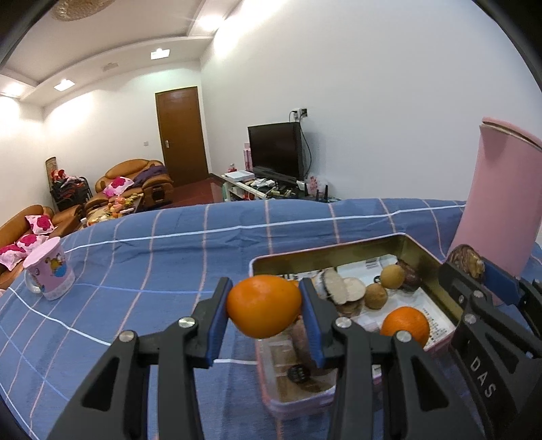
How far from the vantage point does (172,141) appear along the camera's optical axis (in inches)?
142.79

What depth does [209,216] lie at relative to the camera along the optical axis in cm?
29.5

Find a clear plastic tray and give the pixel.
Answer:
(298, 382)

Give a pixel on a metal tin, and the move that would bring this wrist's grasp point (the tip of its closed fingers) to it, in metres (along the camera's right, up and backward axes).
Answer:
(423, 257), offset (0.186, 0.004, -0.058)

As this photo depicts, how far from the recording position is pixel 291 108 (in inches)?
59.97

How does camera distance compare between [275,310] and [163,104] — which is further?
[163,104]

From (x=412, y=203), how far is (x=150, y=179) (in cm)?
336.3

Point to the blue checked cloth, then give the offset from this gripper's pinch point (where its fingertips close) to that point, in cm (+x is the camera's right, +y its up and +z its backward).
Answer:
(152, 257), offset (-16.8, -0.5, -14.7)

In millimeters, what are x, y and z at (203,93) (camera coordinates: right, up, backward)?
(-1277, 2849, -3465)

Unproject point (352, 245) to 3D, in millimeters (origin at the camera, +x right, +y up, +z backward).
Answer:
(100, -17, -224)

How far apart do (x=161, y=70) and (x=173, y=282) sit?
15.400 ft

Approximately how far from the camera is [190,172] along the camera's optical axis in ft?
13.325

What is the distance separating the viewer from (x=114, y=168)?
2938 mm

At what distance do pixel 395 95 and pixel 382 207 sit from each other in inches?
38.51

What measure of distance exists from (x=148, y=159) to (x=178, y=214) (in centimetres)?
411.1

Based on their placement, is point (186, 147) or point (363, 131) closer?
point (363, 131)

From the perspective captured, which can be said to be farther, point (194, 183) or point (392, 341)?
point (194, 183)

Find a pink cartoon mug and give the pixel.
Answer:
(49, 272)

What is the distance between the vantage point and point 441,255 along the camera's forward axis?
0.770 ft

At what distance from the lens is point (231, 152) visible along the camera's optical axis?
117.36 inches

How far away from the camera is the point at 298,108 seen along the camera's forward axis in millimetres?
1447
